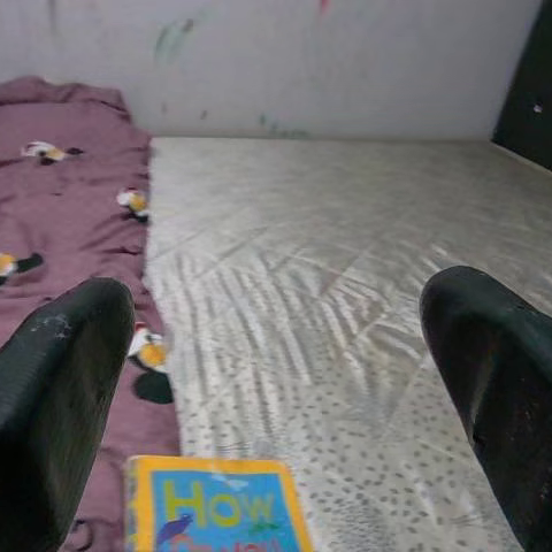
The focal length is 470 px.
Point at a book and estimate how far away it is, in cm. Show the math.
Position in the image: (215, 521)
Endpoints: (127, 504), (300, 504)
Size in the image = 300 - 127 = 173 px
True size ≈ 16.4 cm
Distance = focal length * true size / size in the image = 470 * 16.4 / 173 = 44.6 cm
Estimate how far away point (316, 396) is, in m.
0.575
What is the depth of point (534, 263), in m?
0.910
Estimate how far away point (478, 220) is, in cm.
106.5
